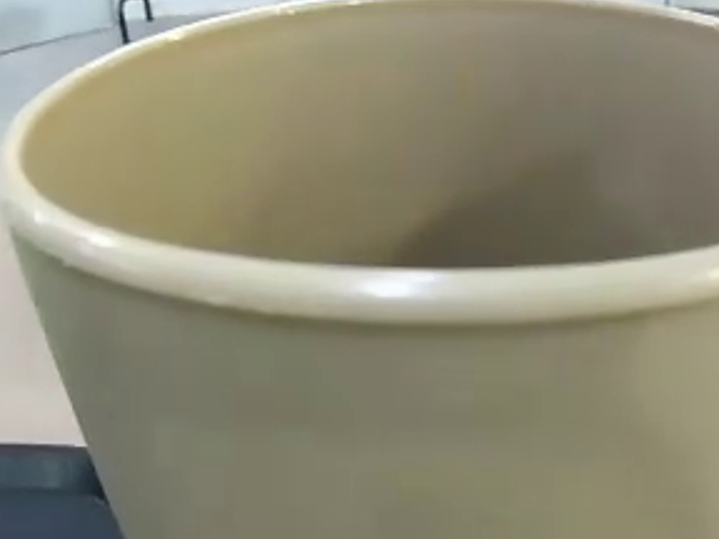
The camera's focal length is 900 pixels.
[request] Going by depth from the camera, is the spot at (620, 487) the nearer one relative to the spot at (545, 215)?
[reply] yes
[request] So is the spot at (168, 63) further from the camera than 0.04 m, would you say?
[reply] yes
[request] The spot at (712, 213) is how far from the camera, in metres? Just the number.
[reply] 0.103
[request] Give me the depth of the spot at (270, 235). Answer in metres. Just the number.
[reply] 0.117
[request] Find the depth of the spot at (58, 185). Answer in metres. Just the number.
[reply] 0.082
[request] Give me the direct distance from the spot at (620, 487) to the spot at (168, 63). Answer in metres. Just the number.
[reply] 0.071
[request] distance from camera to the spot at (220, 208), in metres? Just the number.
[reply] 0.111
